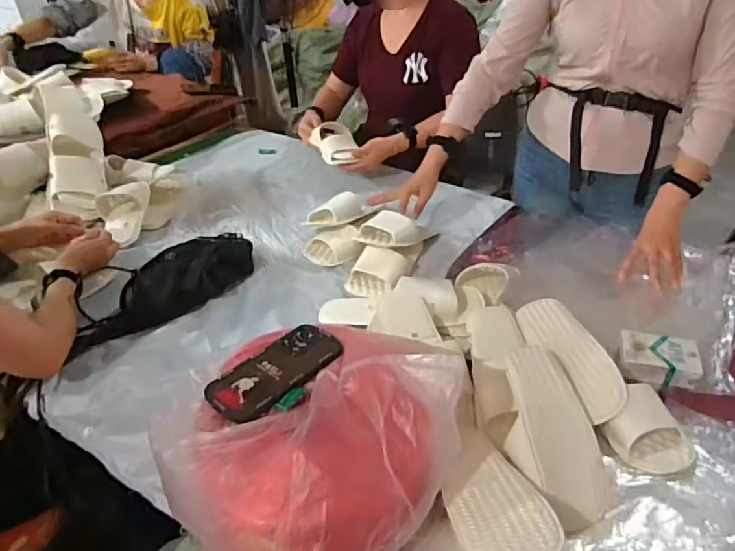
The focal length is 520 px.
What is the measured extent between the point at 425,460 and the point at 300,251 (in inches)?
25.58

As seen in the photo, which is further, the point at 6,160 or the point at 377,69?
the point at 377,69

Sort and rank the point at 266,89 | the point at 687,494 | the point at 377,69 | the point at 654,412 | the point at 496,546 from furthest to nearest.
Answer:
the point at 266,89
the point at 377,69
the point at 654,412
the point at 687,494
the point at 496,546

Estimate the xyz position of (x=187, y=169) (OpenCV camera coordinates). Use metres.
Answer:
(-0.491, -0.292, 1.456)

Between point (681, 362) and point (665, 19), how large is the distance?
610 mm

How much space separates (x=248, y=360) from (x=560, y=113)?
0.845 metres

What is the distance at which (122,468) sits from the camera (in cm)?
71.7

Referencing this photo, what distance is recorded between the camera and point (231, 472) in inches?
20.28

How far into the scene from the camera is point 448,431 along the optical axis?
558mm

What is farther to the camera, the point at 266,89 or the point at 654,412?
the point at 266,89

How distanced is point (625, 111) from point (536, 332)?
54.7 centimetres

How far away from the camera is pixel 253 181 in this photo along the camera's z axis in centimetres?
143.4

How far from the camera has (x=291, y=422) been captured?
22.85 inches

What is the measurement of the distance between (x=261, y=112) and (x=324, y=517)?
8.474 ft

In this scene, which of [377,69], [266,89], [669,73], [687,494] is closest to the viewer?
[687,494]

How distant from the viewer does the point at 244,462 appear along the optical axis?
20.31 inches

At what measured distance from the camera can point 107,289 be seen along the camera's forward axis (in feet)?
3.425

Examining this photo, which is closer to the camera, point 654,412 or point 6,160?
point 654,412

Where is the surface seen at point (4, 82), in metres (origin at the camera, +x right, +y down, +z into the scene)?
(-1.044, -0.559, 1.565)

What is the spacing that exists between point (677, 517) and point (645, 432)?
12.4 centimetres

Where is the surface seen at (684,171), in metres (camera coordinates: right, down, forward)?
(0.641, -0.210, 0.997)

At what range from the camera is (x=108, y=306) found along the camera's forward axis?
1.051m

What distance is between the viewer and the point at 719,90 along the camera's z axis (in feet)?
3.056
